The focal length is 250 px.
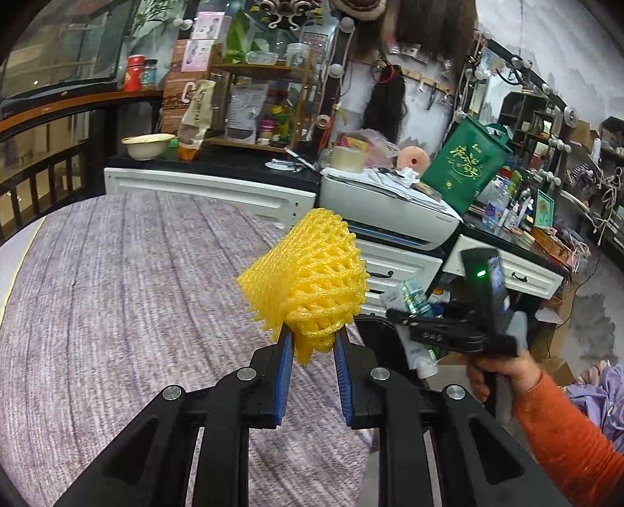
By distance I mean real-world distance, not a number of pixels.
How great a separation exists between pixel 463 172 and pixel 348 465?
2.749ft

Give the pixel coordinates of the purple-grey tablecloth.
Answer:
(131,296)

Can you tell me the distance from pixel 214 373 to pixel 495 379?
11.78 inches

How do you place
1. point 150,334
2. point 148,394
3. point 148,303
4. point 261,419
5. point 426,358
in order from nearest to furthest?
point 261,419
point 148,394
point 150,334
point 148,303
point 426,358

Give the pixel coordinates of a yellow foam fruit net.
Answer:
(309, 276)

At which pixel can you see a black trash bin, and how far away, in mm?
[374, 328], 560 mm

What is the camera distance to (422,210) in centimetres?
62.3

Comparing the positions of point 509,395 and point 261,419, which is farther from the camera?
point 509,395

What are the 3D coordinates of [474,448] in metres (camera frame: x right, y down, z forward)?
(0.041, 0.048, 0.037)

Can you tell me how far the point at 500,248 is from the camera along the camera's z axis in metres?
0.706

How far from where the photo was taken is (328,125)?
0.871 m

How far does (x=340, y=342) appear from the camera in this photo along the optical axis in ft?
0.315

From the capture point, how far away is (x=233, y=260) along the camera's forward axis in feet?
1.187

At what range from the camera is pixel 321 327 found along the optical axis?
101 millimetres

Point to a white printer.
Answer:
(394, 212)

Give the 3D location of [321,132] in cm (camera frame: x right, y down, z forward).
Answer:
(3.6, -46.9, 88.5)

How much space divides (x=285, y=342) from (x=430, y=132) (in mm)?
1128

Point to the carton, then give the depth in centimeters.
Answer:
(414, 301), 29.8 centimeters

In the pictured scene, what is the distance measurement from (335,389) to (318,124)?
2.989ft

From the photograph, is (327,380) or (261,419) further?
(327,380)

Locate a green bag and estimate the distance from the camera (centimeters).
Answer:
(467, 163), 66.4 centimeters

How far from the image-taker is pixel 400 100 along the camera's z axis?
2.582 ft

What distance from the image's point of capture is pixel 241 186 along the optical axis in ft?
2.157
